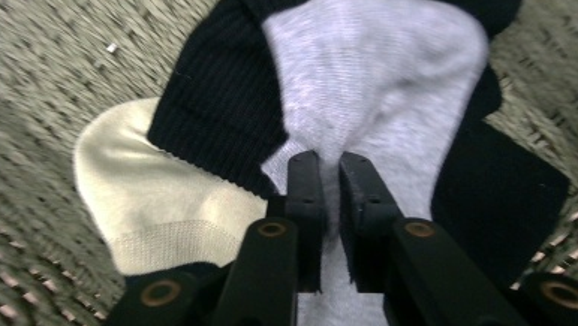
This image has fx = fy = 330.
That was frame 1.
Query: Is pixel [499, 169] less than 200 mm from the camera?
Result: Yep.
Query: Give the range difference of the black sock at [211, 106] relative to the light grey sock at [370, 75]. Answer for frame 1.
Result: 31 mm more distance.
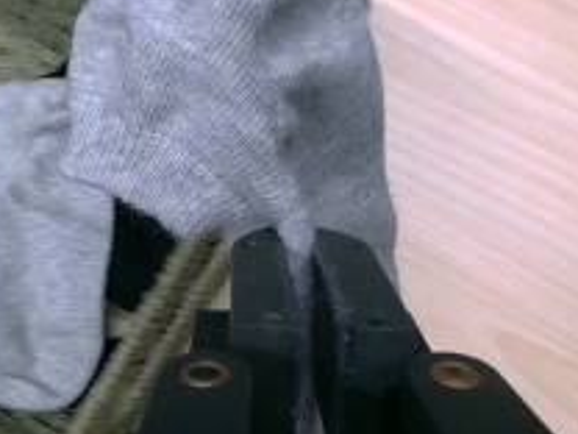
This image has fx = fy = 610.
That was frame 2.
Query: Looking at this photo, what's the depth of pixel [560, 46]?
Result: Looks like 316 mm.
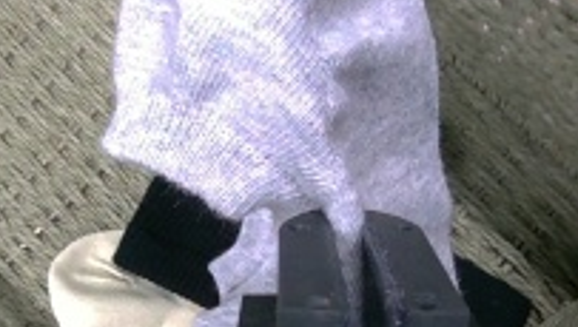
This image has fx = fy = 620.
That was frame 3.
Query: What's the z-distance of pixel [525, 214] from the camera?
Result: The camera is 262 mm from pixel [525, 214].
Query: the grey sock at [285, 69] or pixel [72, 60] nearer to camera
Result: The grey sock at [285, 69] sits closer.
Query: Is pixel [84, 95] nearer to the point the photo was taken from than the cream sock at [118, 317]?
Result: Nope.
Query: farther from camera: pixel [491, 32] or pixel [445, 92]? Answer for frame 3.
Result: I'd go with pixel [445, 92].
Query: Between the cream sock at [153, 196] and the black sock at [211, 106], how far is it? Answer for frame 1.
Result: approx 40 mm
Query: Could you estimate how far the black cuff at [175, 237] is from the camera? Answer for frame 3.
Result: Close to 251 mm.
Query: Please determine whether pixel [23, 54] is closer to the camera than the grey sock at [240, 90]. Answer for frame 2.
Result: Nope.
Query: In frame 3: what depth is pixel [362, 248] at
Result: 112 mm.
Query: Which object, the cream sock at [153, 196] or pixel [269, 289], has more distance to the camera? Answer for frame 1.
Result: It would be the cream sock at [153, 196].
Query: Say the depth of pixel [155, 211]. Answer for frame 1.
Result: It's roughly 124 mm from the lens.
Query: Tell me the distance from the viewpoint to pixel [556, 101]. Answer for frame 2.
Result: Approximately 312 mm.
